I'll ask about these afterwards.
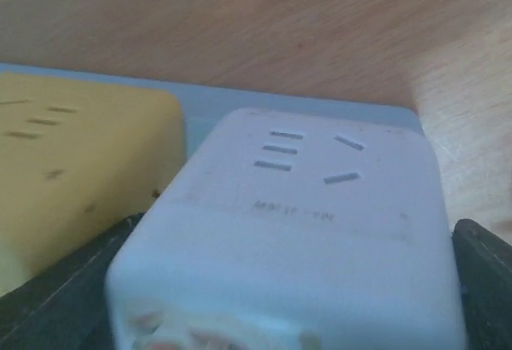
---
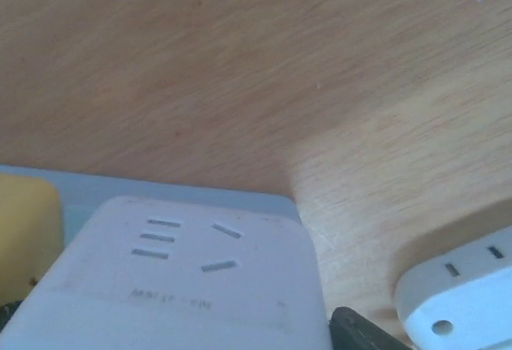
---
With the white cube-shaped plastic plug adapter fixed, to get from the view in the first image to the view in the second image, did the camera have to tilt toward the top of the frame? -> yes
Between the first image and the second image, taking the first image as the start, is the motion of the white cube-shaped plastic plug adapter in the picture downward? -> yes
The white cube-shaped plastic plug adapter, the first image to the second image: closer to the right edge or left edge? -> left edge
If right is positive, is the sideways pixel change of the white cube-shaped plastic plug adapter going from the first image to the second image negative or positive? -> negative
